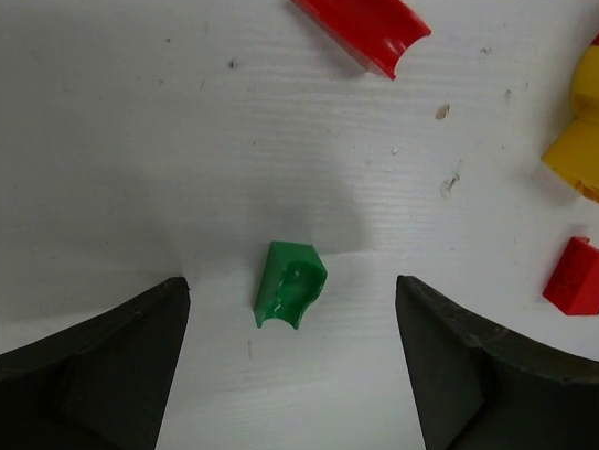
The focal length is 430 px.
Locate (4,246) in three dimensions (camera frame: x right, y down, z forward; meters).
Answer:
(-0.089, 0.007, 0.131)

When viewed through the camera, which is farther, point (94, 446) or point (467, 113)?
point (467, 113)

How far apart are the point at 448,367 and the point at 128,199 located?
0.335 ft

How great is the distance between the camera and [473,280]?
18.3 centimetres

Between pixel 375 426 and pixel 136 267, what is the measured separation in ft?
0.475

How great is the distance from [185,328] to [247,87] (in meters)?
0.081

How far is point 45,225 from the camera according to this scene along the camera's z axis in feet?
0.429

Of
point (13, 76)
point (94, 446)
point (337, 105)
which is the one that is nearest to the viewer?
point (94, 446)

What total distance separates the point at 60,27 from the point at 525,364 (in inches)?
5.06

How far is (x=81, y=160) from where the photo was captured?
0.125 meters

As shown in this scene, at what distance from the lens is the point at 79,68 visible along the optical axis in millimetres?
115

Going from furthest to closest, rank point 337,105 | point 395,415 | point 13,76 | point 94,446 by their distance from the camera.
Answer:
point 395,415 > point 337,105 > point 13,76 > point 94,446

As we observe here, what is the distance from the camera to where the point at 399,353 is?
193 millimetres

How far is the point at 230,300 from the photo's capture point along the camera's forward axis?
15.8cm

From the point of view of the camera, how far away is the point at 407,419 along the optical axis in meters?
0.217

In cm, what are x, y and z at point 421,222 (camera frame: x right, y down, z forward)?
(4.6, -0.1, 16.3)

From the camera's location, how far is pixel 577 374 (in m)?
0.063

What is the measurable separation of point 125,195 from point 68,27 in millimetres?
47

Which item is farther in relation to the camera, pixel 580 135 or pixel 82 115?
pixel 580 135

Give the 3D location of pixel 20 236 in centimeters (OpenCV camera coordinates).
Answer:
(-8.4, 0.4, 13.0)

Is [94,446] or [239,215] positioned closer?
[94,446]

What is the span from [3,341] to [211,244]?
0.077 m

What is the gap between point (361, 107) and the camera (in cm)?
13.8
